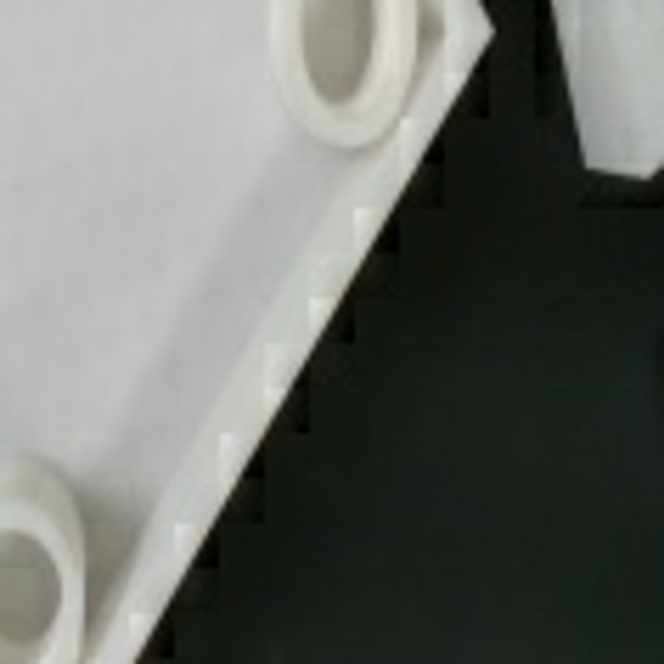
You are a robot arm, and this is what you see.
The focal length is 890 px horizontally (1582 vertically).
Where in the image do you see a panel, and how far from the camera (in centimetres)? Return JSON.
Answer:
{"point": [2, 194], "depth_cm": 22.1}
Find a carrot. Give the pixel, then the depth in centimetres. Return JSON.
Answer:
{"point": null, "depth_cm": null}
